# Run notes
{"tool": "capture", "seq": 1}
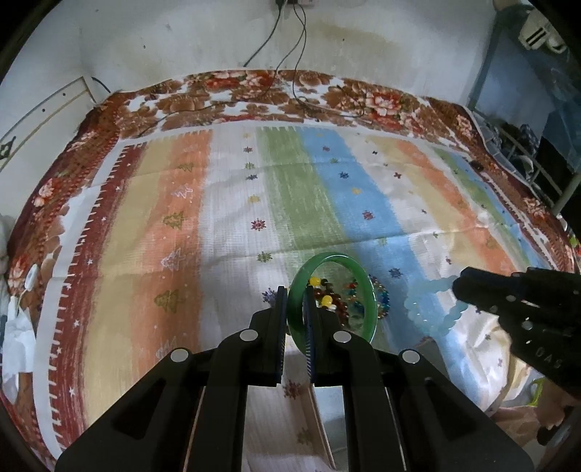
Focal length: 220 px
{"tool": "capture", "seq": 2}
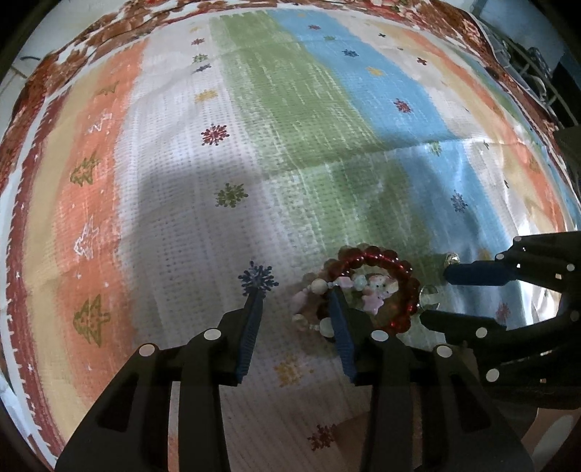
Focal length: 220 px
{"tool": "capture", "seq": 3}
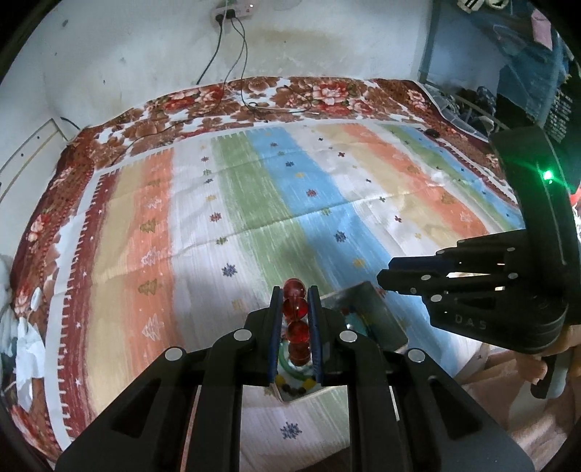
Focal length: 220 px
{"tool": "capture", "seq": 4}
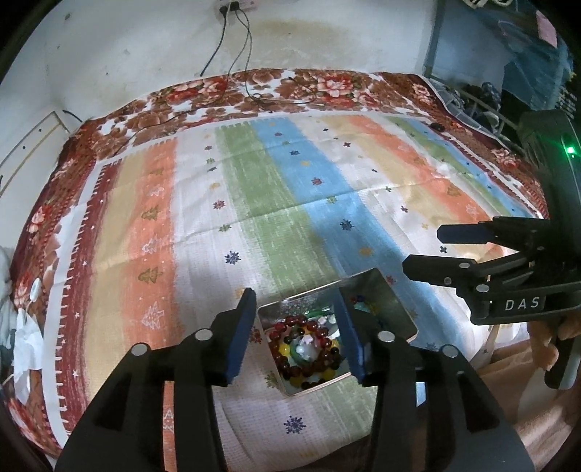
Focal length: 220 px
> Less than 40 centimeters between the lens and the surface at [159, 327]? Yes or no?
Yes
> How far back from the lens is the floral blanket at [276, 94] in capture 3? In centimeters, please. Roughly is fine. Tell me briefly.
About 81 centimeters.
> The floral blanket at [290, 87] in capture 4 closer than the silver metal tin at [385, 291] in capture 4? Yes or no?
No
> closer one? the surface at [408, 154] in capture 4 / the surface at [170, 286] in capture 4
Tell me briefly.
Going with the surface at [170, 286] in capture 4.
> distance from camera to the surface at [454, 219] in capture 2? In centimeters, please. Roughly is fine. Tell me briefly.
The surface at [454, 219] in capture 2 sits about 16 centimeters away.
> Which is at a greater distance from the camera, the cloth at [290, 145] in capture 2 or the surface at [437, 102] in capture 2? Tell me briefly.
The surface at [437, 102] in capture 2 is more distant.
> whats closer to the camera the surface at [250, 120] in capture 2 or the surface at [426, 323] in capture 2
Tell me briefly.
The surface at [426, 323] in capture 2, I think.
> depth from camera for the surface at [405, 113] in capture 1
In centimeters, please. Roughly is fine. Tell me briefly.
Approximately 79 centimeters.
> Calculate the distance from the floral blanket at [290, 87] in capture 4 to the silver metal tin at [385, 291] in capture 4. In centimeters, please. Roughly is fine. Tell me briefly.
Looks like 89 centimeters.
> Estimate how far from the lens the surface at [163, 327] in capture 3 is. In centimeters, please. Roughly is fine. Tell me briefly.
Roughly 25 centimeters.
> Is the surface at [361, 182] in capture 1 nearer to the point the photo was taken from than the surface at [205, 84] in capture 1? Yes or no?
Yes
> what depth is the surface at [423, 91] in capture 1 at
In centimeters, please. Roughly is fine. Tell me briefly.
That's 88 centimeters.
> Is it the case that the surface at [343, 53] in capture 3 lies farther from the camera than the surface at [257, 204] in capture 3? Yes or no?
Yes
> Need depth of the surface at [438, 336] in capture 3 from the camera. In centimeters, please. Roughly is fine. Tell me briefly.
Its depth is about 25 centimeters.
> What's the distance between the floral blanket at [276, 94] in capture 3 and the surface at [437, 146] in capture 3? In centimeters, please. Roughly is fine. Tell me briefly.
Just about 70 centimeters.
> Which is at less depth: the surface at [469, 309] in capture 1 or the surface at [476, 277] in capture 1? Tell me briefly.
It looks like the surface at [476, 277] in capture 1 is nearer.
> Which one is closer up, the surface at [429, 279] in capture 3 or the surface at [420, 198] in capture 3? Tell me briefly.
That's the surface at [429, 279] in capture 3.
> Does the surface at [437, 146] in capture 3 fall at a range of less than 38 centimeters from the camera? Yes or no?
No
